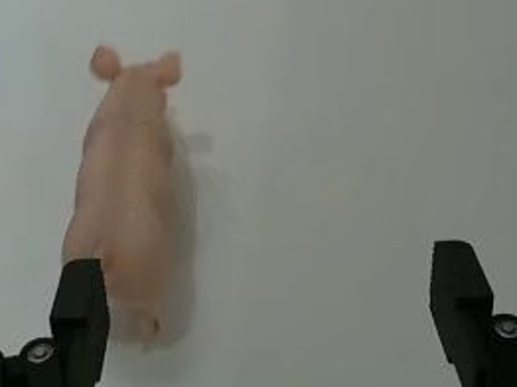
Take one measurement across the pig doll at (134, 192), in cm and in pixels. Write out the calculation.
Actual size ~ 2.9 cm
Edges: (75, 188), (170, 195)
Size in pixels = sqrt((170 - 75)**2 + (195 - 188)**2) = 95 px
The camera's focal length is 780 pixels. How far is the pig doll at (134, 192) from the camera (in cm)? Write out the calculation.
Distance = focal length * actual size / size in pixels = 780 * 2.9 / 95 = 23.8 cm
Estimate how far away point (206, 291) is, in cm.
26.2
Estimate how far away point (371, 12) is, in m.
0.354
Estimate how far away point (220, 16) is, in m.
0.347
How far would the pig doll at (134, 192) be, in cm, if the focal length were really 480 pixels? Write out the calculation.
Distance = focal length * actual size / size in pixels = 480 * 2.9 / 95 = 14.7 cm
